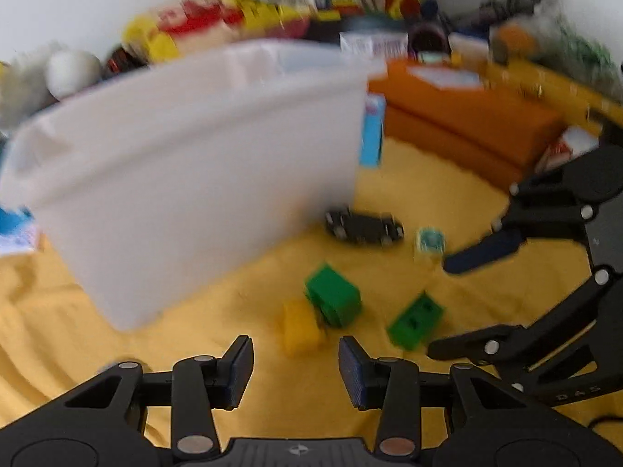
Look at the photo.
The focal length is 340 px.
Is the width of the yellow block located at x=300, y=328 above 50 mm? Reply YES or NO.
NO
If I'm looking through this camera, how far away is the green block located at x=335, y=296 (millimetres)? Roughly is fine.
about 206 mm
Which is nearest the camera out of the orange box and the white bin?
the white bin
I need the width of the green block located at x=335, y=296. In millimetres, please. Roughly is fine.
about 29 mm
Looking at this photo, what's the depth of the yellow cloth (millimetres)? Roughly is fine.
about 199 mm
